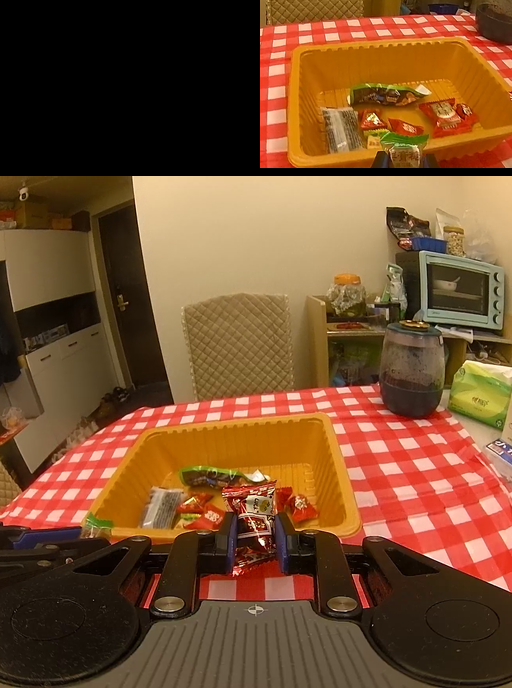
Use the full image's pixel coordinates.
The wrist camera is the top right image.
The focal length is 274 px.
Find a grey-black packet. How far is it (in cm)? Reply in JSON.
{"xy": [342, 129], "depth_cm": 31.7}
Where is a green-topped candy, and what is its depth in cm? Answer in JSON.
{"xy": [404, 159], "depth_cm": 15.1}
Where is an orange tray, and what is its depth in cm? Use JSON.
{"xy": [312, 65], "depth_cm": 38.5}
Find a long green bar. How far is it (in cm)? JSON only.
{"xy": [383, 95], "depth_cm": 37.8}
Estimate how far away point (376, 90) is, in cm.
37.3
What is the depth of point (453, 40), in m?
0.446
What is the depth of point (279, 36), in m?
0.532
